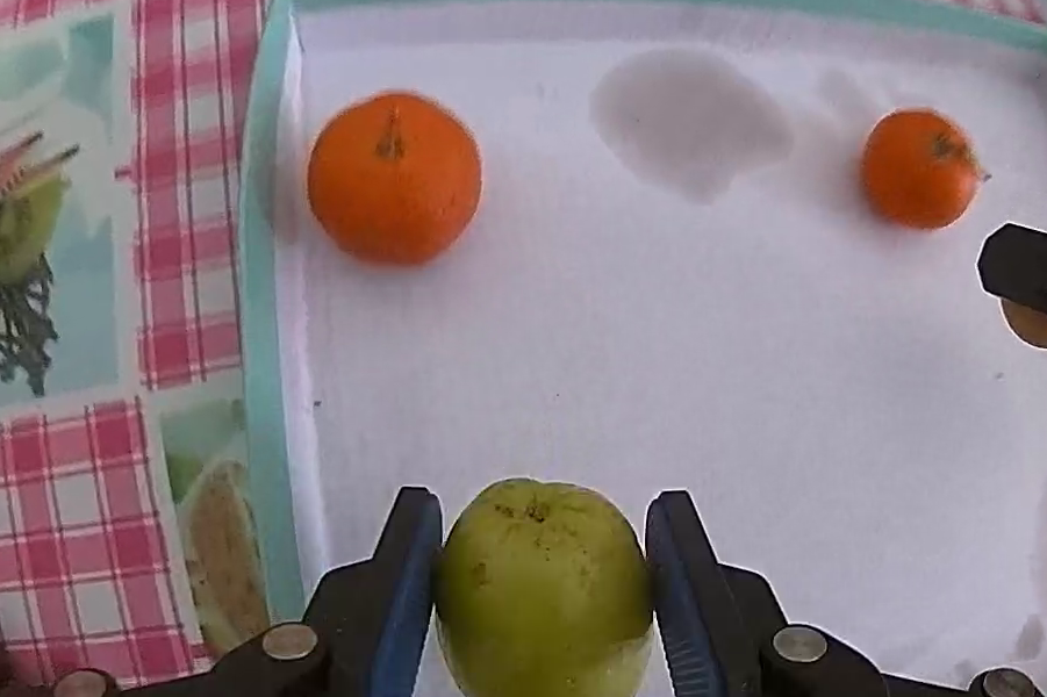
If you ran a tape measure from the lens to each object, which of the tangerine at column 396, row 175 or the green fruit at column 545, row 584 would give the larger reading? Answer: the tangerine
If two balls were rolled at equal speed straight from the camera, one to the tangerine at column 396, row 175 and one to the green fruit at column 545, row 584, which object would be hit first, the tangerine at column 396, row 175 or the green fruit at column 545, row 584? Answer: the green fruit
